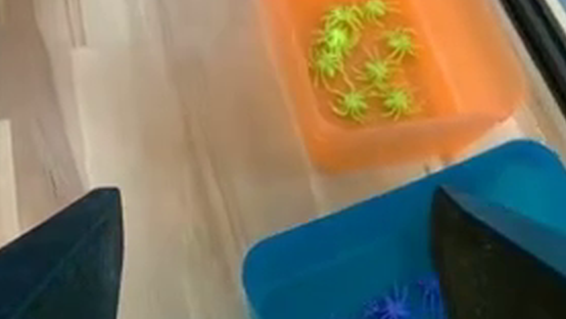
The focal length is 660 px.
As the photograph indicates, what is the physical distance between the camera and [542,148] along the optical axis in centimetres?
37.3

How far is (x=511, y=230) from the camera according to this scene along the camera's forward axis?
0.09 metres

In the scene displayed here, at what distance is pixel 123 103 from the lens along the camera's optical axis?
0.43 metres

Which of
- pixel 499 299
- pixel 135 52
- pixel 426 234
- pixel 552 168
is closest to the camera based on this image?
pixel 499 299

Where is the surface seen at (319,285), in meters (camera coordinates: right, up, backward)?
(0.020, -0.071, -0.389)

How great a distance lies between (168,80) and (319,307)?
0.18m

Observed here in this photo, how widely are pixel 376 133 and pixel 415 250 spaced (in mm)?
76

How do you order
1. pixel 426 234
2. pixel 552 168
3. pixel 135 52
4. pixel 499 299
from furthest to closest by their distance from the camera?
pixel 135 52, pixel 426 234, pixel 552 168, pixel 499 299

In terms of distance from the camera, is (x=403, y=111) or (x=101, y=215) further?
(x=403, y=111)

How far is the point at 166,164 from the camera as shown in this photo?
41.5 centimetres

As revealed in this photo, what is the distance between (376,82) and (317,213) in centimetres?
10.4

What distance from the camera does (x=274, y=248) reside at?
1.117 ft

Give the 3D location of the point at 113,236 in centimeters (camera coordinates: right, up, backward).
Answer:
(-2.4, -1.1, -9.4)

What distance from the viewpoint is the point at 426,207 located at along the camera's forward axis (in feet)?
1.28

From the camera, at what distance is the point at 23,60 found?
434mm

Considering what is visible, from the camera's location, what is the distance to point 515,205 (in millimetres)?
408

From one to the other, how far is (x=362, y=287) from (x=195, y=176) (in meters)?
0.12

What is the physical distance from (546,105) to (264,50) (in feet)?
0.64

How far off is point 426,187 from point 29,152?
0.24 meters

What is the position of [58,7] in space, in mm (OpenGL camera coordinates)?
(-162, 109, -457)

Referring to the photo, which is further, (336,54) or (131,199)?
(336,54)

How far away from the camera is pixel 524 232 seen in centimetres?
9.1

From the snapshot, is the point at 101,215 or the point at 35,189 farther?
the point at 35,189
